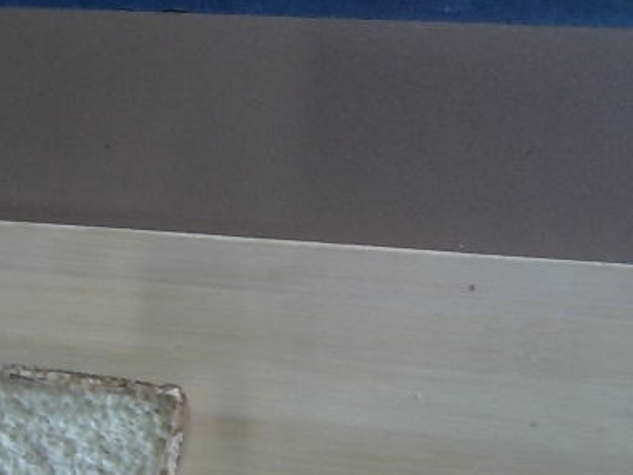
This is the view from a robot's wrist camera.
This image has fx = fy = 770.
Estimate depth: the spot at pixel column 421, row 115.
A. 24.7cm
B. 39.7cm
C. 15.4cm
A
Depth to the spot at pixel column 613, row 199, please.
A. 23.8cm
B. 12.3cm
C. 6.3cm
A
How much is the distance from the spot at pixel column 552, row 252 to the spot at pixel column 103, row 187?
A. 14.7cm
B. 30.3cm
A
